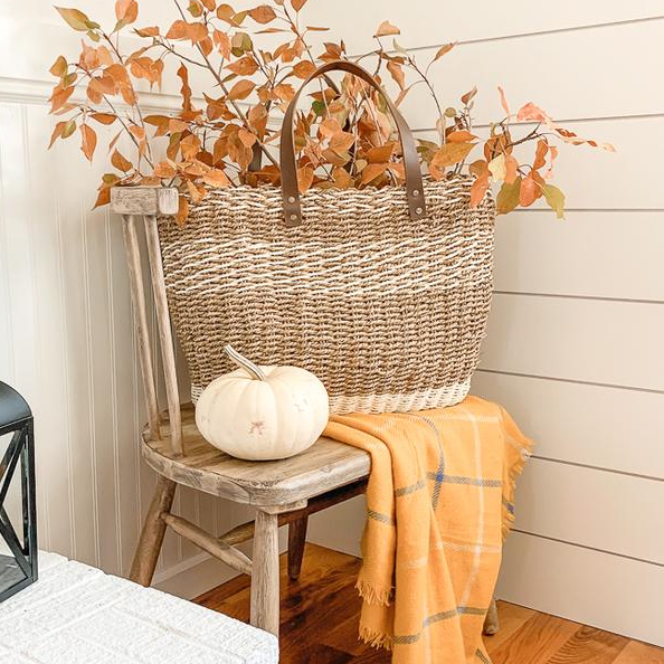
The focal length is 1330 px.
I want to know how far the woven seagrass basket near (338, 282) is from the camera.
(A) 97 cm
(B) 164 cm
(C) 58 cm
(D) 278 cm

(B)

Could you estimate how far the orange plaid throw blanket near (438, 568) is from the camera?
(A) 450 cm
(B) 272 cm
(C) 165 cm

(C)

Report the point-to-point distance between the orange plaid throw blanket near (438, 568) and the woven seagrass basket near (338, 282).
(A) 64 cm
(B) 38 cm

(B)

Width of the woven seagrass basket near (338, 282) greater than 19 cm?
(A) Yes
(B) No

(A)

